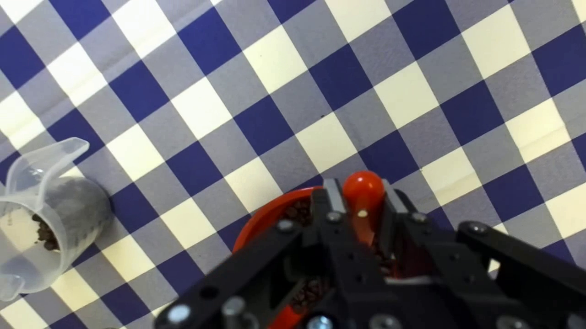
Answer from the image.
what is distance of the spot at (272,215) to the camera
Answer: around 28.4 cm
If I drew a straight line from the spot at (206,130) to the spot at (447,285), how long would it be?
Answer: around 26.2 cm
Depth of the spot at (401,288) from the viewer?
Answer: around 9.5 cm
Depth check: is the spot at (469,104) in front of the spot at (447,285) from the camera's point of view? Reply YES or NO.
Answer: NO
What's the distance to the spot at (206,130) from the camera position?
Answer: around 31.4 cm
